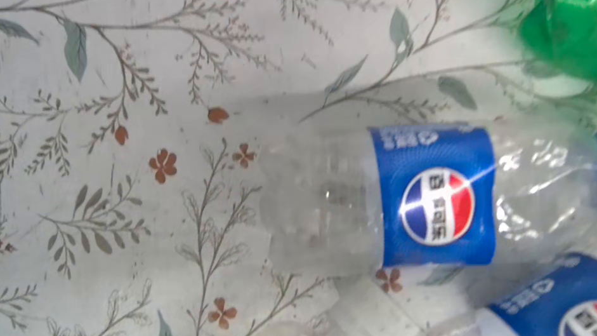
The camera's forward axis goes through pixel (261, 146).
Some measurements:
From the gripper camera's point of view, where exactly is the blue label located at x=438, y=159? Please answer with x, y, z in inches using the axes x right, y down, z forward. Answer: 2.5, 0.1, 6.1
